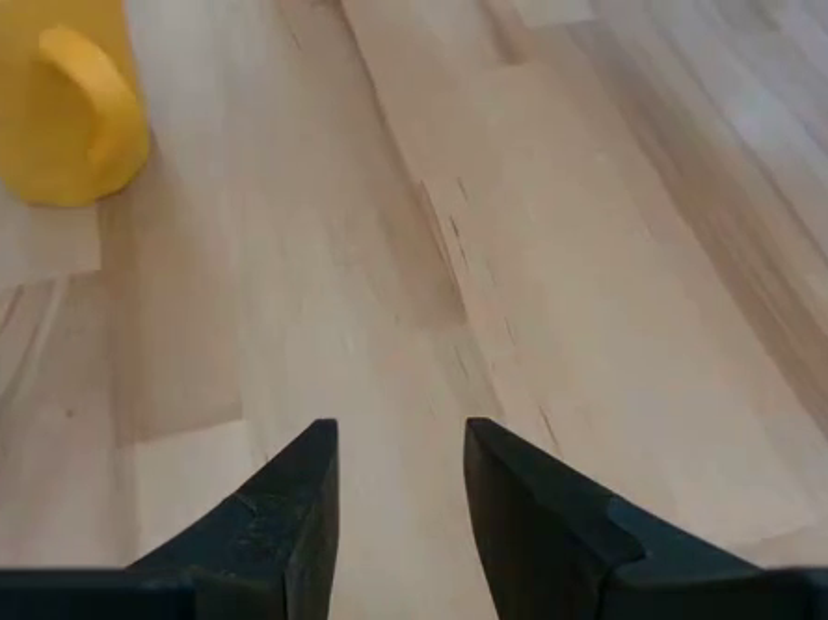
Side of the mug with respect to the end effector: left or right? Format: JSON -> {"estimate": "left"}
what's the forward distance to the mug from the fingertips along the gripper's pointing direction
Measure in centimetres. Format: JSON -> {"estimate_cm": 12.0}
